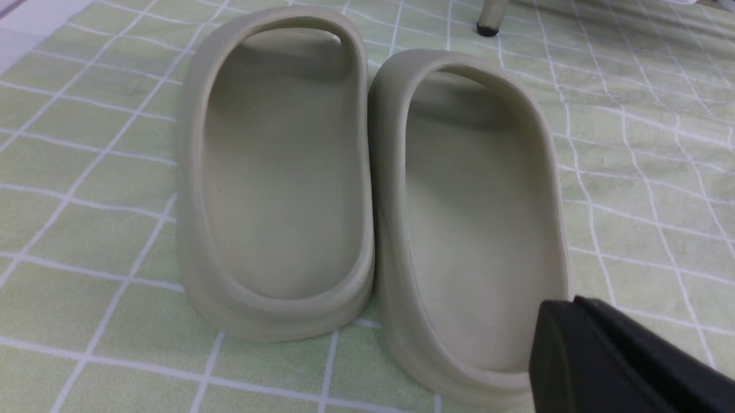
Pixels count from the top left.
**Question:** From where this photo was taken, how far away is the taupe foam slides near (286,172)? No need to be exact.
**Answer:** 28 centimeters from the camera.

**Question:** distance camera the spot at pixel (31,253)
No need to be exact.
**Answer:** It's roughly 23 centimeters from the lens.

**Question:** The spot at pixel (95,178) is how far from the camera? No need to be exact.
**Answer:** Close to 27 centimeters.

**Question:** I'm trying to figure out if the spot at pixel (277,246) or the spot at pixel (572,211) is closer to the camera. Which?
**Answer:** The closer one is the spot at pixel (277,246).

**Question:** The spot at pixel (533,103) or the spot at pixel (510,36): which one is nearer the camera?
**Answer:** The spot at pixel (533,103), it seems.

**Question:** distance camera the spot at pixel (602,132)
No need to be exact.
**Answer:** It's about 40 centimeters away.

**Question:** If you measured straight from the spot at pixel (277,246) to the spot at pixel (533,103) with a ruler, what would you get? No need to be exact.
**Answer:** The distance is about 15 centimeters.

